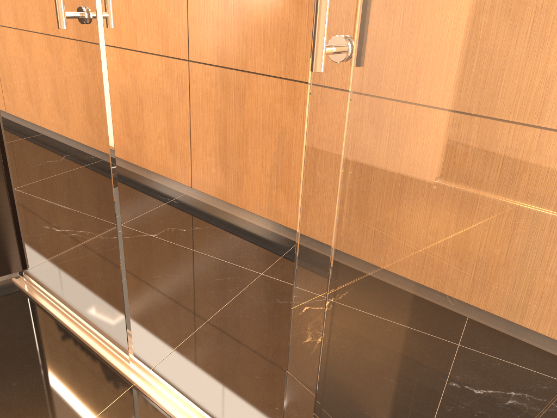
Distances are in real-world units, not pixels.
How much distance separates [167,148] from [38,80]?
166 centimetres

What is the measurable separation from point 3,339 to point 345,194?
171 centimetres

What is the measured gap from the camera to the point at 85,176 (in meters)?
1.64

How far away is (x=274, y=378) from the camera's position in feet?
6.02

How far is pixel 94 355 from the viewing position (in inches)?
74.9

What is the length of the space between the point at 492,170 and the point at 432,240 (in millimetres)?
163

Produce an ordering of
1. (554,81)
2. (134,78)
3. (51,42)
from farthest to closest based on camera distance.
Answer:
(134,78) > (51,42) > (554,81)

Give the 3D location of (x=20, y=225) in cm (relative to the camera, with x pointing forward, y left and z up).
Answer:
(216, 116, -7)

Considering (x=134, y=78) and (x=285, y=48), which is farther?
(x=134, y=78)

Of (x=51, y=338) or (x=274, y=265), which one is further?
(x=274, y=265)

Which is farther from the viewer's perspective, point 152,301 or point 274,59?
point 274,59

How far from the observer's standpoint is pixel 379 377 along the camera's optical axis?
1.01 meters

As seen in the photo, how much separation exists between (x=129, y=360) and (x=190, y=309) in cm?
42

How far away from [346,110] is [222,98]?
2.03m

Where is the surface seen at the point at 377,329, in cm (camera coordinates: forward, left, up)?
(97, -20, -24)

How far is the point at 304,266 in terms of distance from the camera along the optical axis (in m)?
1.10

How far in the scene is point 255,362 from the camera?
1909 millimetres

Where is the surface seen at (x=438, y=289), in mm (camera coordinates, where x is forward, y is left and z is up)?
(858, -285, -143)

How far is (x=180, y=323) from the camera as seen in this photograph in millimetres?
2106

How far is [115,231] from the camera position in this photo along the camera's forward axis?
162 centimetres

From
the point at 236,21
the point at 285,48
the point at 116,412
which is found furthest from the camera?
the point at 236,21

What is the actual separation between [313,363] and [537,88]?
788mm

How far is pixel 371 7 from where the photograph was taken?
789 millimetres
